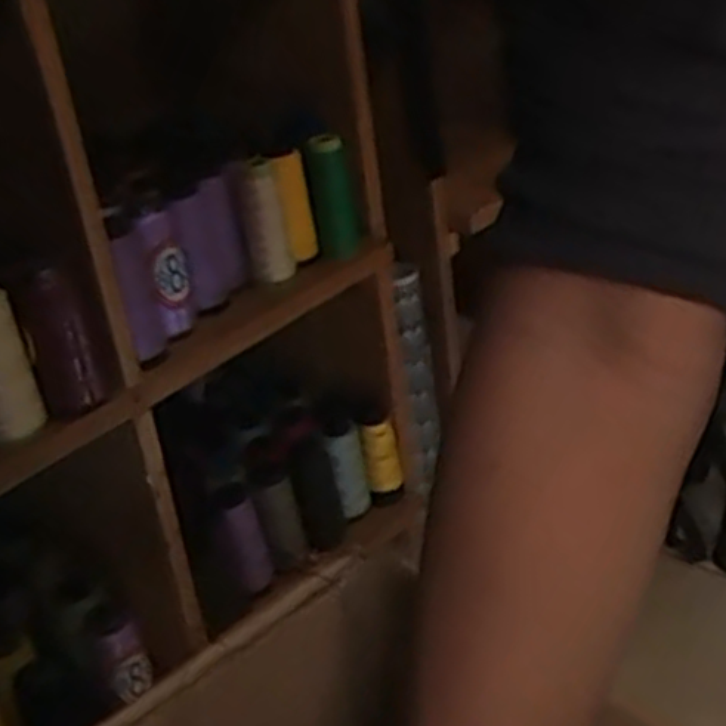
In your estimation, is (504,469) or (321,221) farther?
(321,221)

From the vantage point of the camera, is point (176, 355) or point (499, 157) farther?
point (499, 157)

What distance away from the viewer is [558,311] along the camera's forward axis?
283 millimetres

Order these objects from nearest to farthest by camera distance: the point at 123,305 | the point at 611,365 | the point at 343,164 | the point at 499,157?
1. the point at 611,365
2. the point at 123,305
3. the point at 343,164
4. the point at 499,157

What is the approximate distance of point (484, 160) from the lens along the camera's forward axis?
109.3cm

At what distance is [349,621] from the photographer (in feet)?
1.315

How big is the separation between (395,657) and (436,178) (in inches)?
27.45

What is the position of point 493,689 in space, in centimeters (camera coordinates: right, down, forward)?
(3.8, 9.5, 29.7)

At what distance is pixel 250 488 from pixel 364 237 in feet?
0.902

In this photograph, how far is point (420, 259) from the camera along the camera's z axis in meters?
1.102

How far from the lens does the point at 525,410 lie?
288 millimetres

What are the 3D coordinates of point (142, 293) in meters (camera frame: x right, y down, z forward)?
(-0.174, -0.055, 0.794)

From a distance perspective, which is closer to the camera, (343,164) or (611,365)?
(611,365)

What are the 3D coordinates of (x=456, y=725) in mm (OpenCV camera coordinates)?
(28, 107, 302)

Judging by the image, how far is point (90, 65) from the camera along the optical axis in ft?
2.521

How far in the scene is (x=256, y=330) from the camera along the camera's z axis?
882 millimetres

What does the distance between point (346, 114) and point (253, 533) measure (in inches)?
16.56

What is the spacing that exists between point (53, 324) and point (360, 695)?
0.403 meters

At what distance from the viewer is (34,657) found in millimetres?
836

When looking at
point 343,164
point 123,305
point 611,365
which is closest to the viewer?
point 611,365

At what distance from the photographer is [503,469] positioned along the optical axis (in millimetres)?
290

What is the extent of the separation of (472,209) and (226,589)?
478 millimetres

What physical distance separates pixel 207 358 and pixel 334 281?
0.583 ft
